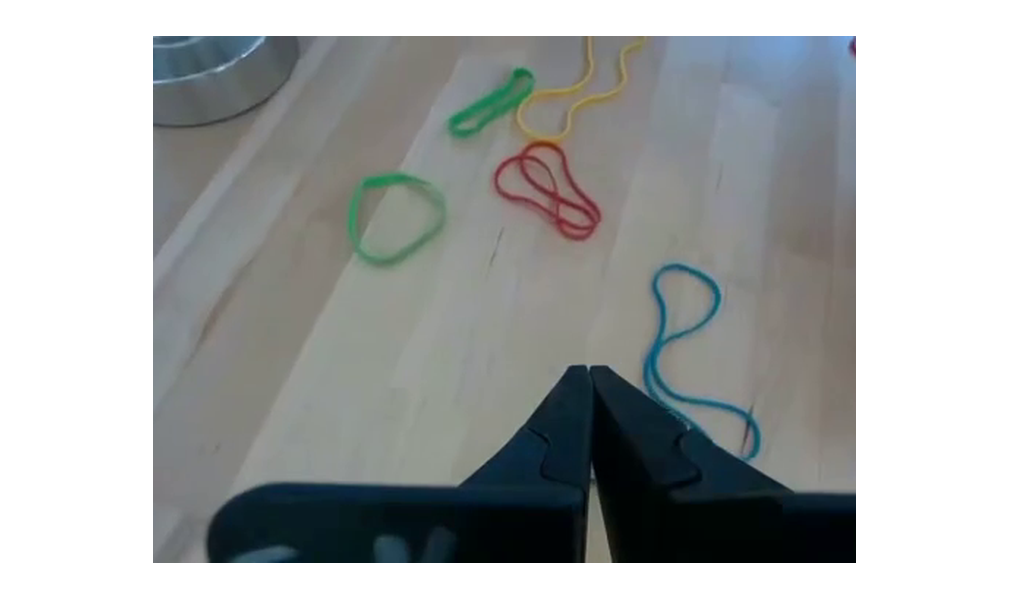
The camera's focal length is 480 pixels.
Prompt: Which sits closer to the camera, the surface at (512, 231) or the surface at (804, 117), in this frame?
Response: the surface at (512, 231)

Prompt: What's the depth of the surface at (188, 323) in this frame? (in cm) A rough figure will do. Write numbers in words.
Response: twenty-five centimetres

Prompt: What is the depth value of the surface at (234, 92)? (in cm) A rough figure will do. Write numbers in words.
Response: twenty-nine centimetres

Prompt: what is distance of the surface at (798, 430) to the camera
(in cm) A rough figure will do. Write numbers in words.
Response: twenty-five centimetres

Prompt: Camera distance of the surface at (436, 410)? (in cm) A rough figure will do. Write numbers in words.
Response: twenty-four centimetres

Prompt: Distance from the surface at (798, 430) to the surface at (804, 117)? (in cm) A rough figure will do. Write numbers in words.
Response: twenty-four centimetres

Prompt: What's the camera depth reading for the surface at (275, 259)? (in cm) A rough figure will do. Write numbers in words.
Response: twenty-seven centimetres

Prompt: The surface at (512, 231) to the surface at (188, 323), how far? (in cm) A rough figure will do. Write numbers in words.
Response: eighteen centimetres

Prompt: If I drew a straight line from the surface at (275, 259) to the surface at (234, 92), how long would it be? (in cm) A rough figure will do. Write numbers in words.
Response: eleven centimetres

